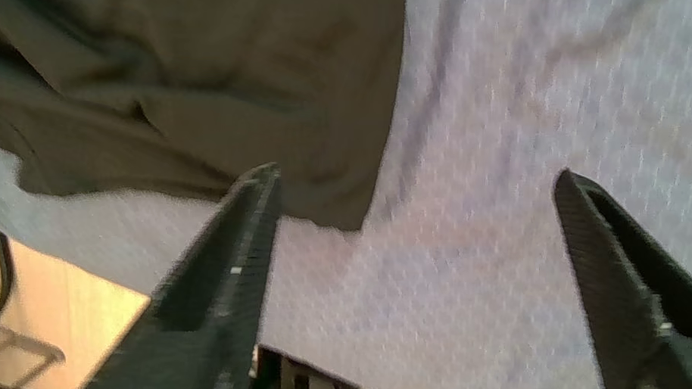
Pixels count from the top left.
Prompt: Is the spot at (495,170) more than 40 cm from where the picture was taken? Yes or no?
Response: no

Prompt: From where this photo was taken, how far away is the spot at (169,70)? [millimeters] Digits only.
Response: 215

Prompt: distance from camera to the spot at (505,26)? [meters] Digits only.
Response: 0.160

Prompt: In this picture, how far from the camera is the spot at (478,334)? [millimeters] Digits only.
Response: 217

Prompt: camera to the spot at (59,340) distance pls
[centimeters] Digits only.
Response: 131.6

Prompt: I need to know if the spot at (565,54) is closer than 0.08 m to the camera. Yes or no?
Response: no

